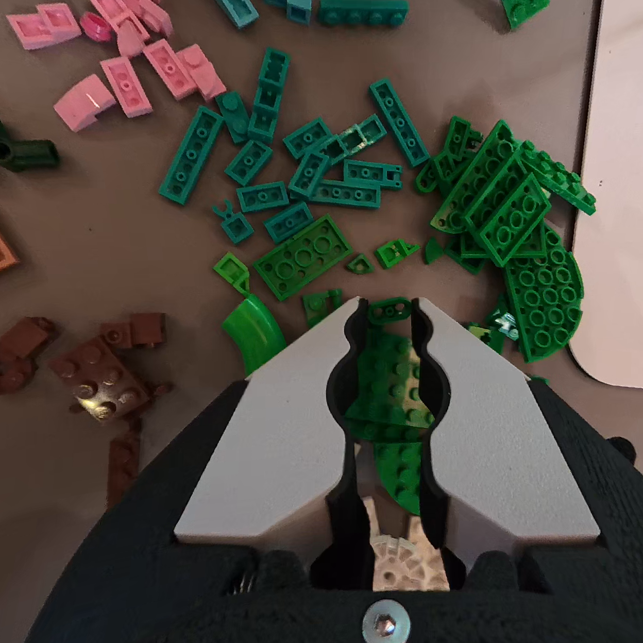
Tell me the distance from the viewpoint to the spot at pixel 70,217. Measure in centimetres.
14.8
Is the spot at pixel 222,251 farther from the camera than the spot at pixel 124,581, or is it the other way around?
spot at pixel 222,251
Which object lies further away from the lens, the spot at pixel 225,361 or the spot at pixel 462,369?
spot at pixel 225,361
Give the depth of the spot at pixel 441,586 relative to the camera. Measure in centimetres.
15.1
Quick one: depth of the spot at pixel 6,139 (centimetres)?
13.9
